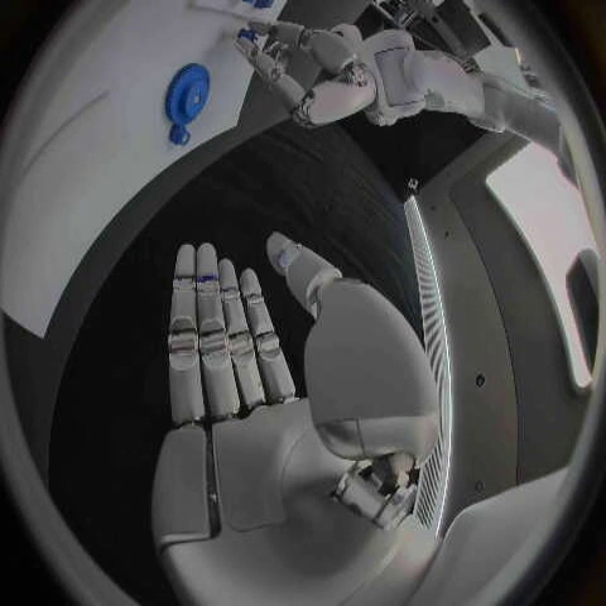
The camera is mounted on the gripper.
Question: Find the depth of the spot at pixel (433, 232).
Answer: The depth of the spot at pixel (433, 232) is 1.92 meters.

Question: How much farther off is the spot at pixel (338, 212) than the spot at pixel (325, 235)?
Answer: The depth of the spot at pixel (338, 212) exceeds that of the spot at pixel (325, 235) by 0.17 meters.

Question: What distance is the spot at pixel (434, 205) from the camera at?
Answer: The range from the camera to the spot at pixel (434, 205) is 2.01 meters.

